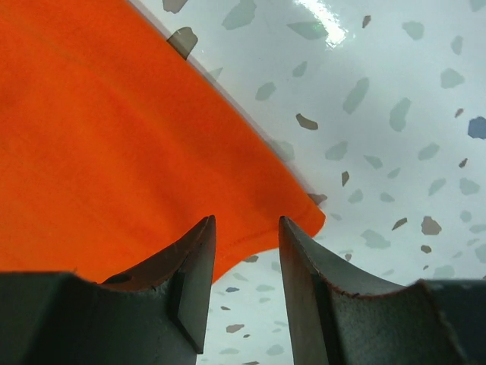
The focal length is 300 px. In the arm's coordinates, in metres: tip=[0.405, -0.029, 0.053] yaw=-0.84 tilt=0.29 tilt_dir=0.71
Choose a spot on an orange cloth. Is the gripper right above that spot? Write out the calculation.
Orange cloth: at (122, 147)
Going straight down, the gripper lands at: (246, 180)
Gap right in the image ≈ -0.071 m
Gap up in the image ≈ 0.022 m
Image right, in the arm's axes = (cos(yaw), sin(yaw)) = (cos(-0.84), sin(-0.84)) = (0.667, -0.745)
Image up, in the arm's axes = (-sin(yaw), cos(yaw)) = (0.745, 0.667)
Move = gap right * image right + gap up * image up = -0.071 * (0.667, -0.745) + 0.022 * (0.745, 0.667) = (-0.031, 0.068) m
Target = tip + move = (0.405, -0.029) + (-0.031, 0.068) = (0.374, 0.039) m
Distance to move = sqrt((-0.031)^2 + 0.068^2) = 0.075 m
Lined up (within 0.02 m)? 0.075 >= 0.02, so no
